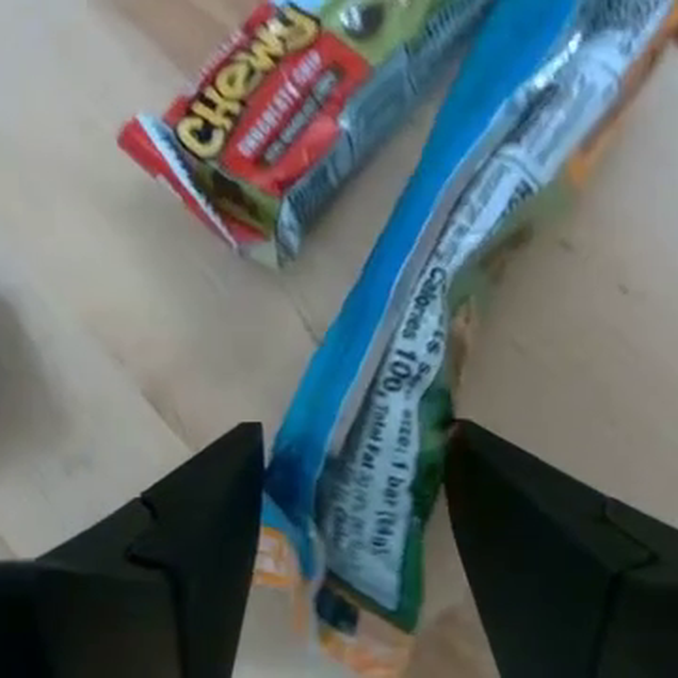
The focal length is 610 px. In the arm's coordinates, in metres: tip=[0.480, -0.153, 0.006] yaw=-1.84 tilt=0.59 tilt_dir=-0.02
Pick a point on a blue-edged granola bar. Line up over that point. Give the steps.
Blue-edged granola bar: pixel (449, 358)
Spot straight below the gripper: (358, 451)
Offset right in the picture ≈ 0.016 m
Offset up in the picture ≈ 0.013 m
Picture right, in the arm's axes = (cos(yaw), sin(yaw)) = (cos(-1.84), sin(-1.84)) = (-0.266, -0.964)
Picture up, in the arm's axes = (-sin(yaw), cos(yaw)) = (0.964, -0.266)
Move = offset right × picture right + offset up × picture up = 0.016 × (-0.266, -0.964) + 0.013 × (0.964, -0.266) = (0.008, -0.019) m
New position = tip + move = (0.480, -0.153) + (0.008, -0.019) = (0.488, -0.172) m
Distance to move = √(0.008² + (-0.019)²) = 0.021 m
Lined up before moving (within 0.02 m)? 0.021 ≥ 0.02, so no
